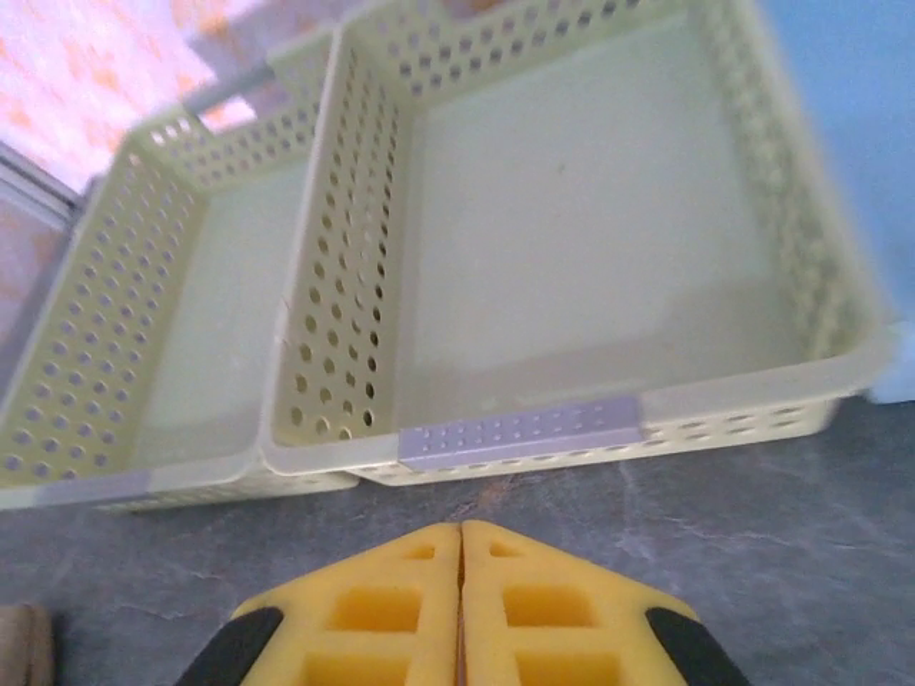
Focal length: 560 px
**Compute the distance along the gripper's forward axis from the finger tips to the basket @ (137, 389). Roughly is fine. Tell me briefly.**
Around 27 cm to go.

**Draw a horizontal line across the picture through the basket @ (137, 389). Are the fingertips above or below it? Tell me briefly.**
In the picture, the fingertips are below the basket @ (137, 389).

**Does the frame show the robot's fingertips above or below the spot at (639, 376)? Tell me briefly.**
In the frame, the robot's fingertips are below the spot at (639, 376).

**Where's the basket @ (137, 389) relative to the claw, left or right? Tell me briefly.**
Pretty sure it's left.

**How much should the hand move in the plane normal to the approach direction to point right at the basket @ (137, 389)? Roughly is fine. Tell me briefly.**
Go 23 cm left and 13 cm down.

